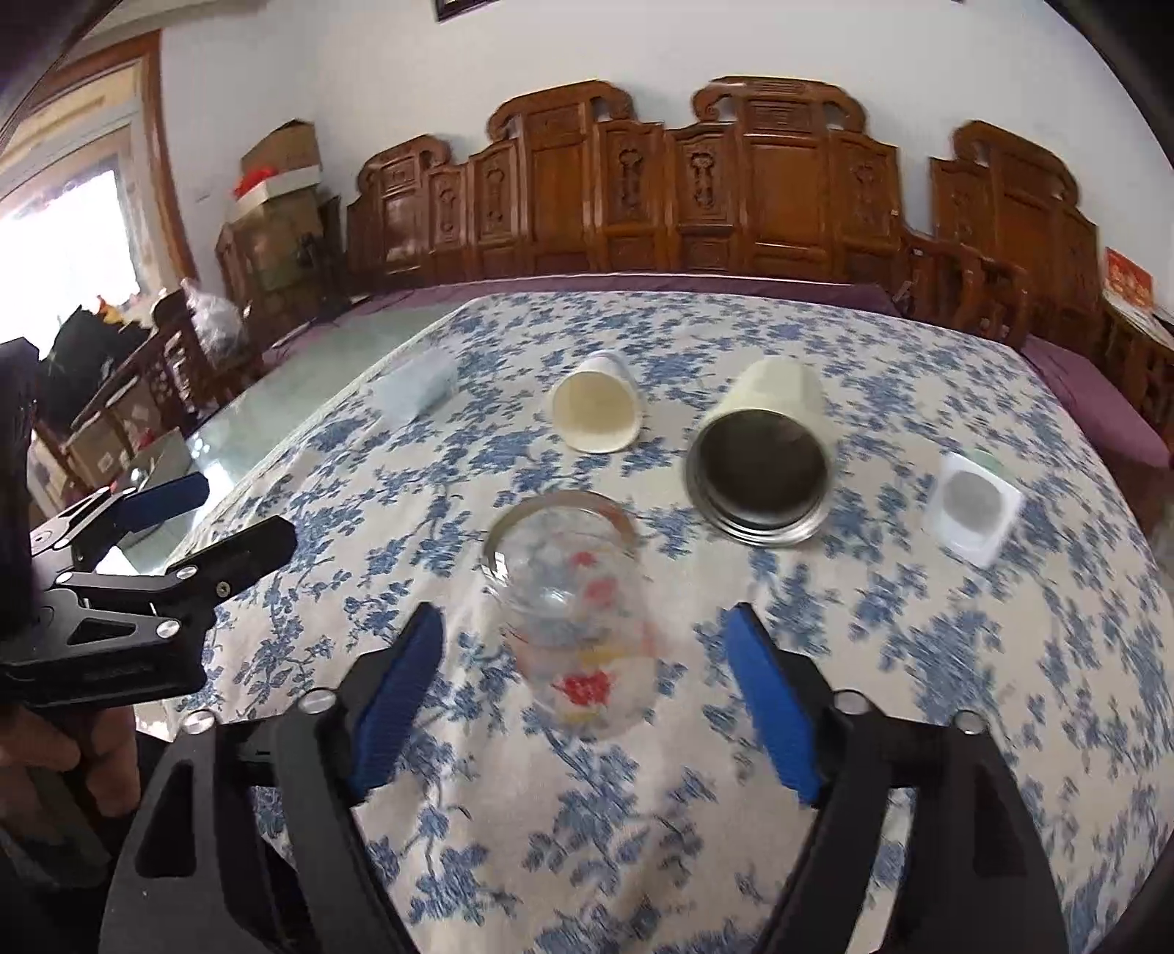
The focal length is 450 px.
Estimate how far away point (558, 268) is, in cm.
134.9
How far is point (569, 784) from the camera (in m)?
0.17
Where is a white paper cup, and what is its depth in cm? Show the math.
Position in the image: (596, 412)
Endpoints: (576, 368), (617, 450)
Size in the image = √((617 − 576)² + (450 − 368)²) = 92 px
True size ≈ 7.2 cm
Depth = focal length × true size ÷ size in the image = 450 × 7.2 ÷ 92 = 35.2 cm
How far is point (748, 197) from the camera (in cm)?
102.6
